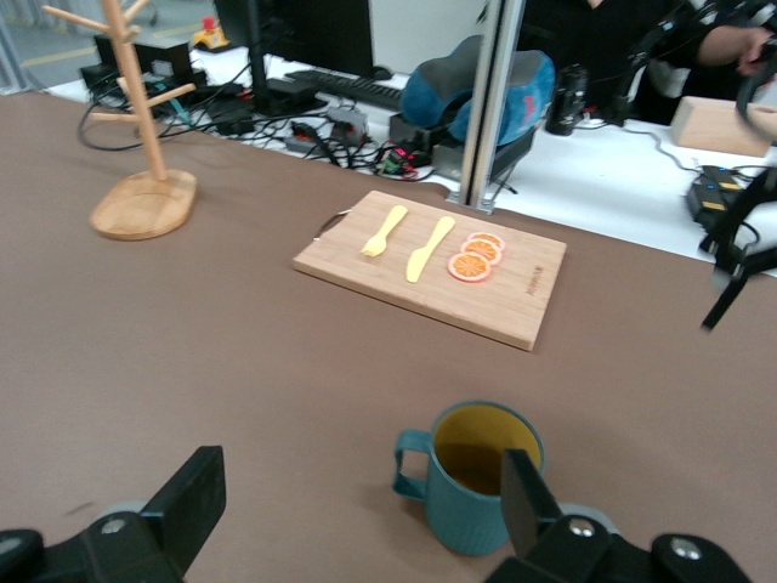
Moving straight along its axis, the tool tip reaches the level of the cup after 21.6 centimeters.
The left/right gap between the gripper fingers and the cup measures 7.2 centimeters to the right.
